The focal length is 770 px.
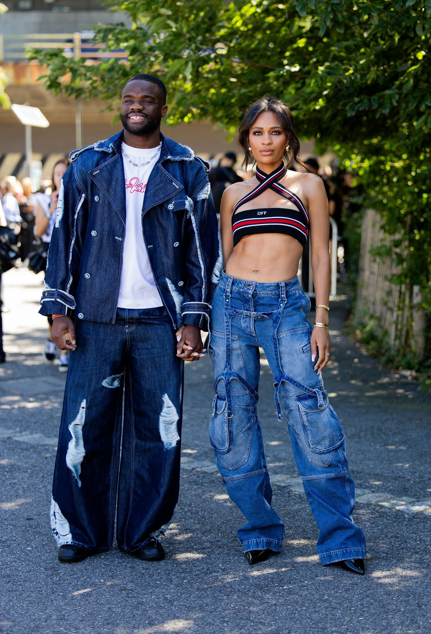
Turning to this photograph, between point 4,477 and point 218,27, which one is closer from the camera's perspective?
point 4,477

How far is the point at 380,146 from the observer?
24.8ft

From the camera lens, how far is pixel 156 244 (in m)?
3.27

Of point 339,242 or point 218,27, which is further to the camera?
point 339,242

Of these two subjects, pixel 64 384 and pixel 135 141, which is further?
pixel 64 384

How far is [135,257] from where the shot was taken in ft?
10.8

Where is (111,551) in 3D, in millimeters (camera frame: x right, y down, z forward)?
(-475, 1065, 3504)

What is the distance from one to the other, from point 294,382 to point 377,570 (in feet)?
2.85

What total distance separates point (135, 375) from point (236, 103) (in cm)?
349

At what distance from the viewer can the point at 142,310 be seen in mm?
3309

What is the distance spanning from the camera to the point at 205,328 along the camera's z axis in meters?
3.39

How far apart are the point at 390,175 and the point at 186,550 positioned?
515 cm

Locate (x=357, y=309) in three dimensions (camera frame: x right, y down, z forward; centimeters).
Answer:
(183, -10, 998)

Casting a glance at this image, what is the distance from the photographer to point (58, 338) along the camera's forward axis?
3270 mm

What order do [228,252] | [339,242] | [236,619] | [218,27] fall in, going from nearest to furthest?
1. [236,619]
2. [228,252]
3. [218,27]
4. [339,242]

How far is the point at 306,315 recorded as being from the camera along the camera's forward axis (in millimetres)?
3357

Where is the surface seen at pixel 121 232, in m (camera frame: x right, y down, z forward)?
(-0.40, -0.36, 3.25)

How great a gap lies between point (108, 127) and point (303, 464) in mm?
31479

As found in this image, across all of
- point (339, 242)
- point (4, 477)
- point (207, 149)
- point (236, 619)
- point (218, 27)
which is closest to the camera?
point (236, 619)

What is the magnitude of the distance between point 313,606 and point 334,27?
375 cm

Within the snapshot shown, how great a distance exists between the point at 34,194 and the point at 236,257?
921cm

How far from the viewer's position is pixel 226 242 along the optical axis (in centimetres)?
349

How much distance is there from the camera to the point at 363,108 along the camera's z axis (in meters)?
5.19
